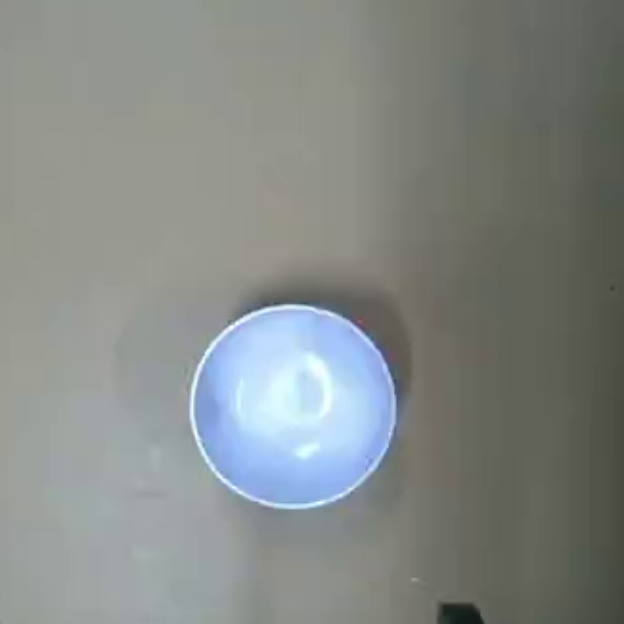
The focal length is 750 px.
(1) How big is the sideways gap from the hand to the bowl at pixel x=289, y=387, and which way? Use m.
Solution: Right: 0.022 metres
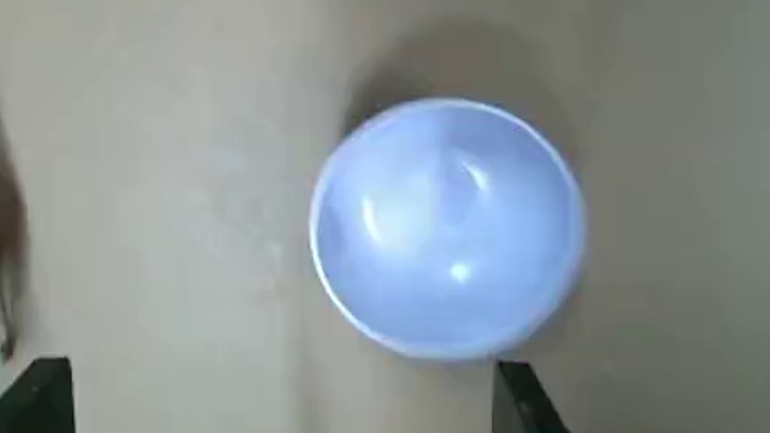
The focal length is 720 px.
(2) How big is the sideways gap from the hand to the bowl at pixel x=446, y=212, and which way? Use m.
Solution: Right: 0.072 metres
